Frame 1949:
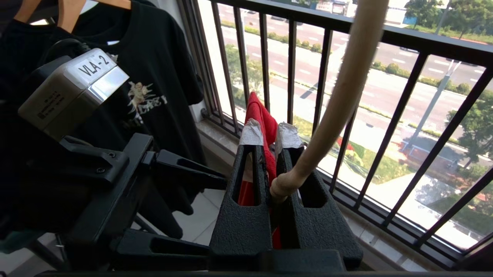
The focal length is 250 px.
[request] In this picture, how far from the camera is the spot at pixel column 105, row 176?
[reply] 157 mm
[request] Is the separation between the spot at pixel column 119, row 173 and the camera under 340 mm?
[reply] yes
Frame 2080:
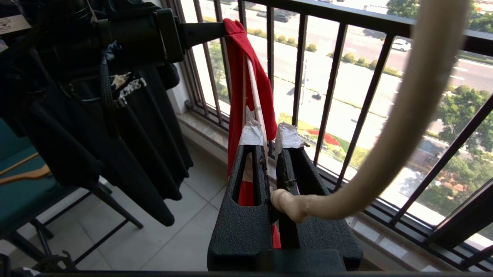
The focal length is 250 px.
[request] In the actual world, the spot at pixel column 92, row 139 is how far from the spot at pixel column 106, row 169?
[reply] 86 mm
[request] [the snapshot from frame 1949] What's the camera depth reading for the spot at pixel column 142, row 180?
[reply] 195 mm
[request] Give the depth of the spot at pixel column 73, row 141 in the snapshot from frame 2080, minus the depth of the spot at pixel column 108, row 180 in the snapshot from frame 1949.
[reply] 381 mm
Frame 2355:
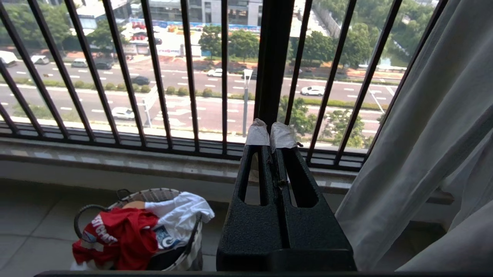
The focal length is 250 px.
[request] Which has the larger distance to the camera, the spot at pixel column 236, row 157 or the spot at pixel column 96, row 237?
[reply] the spot at pixel column 236, row 157
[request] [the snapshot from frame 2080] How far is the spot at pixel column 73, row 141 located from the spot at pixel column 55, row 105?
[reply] 83 mm
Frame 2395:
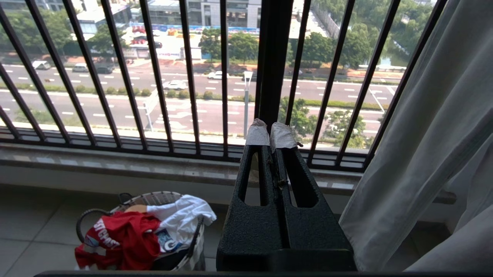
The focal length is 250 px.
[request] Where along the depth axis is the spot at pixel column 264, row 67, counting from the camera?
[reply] 843 mm
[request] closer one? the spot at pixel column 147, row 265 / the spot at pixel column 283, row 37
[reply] the spot at pixel column 147, row 265
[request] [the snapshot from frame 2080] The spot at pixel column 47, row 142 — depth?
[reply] 508 mm
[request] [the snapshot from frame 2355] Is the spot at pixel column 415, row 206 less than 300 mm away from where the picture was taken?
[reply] no
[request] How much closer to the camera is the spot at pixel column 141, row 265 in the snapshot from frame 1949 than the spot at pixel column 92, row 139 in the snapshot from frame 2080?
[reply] 409 mm
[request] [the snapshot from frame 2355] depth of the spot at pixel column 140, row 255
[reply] 707 mm
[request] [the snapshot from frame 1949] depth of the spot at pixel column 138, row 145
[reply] 202 mm
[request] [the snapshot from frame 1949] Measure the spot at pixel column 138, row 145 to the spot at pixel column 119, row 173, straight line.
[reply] 38 mm
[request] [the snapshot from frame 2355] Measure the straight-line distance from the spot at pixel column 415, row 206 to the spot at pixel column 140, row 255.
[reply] 710 mm
